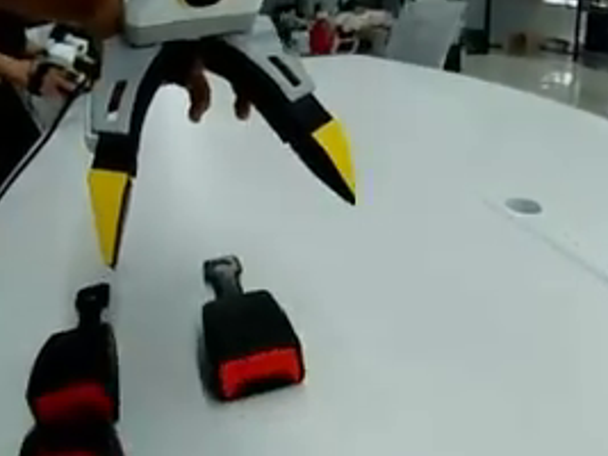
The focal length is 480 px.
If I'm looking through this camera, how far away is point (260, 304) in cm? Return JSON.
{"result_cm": 28.2}
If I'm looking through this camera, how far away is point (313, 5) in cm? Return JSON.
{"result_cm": 633.0}
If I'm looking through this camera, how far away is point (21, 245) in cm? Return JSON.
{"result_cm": 47.4}
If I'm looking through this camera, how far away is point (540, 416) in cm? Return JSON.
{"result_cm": 22.1}
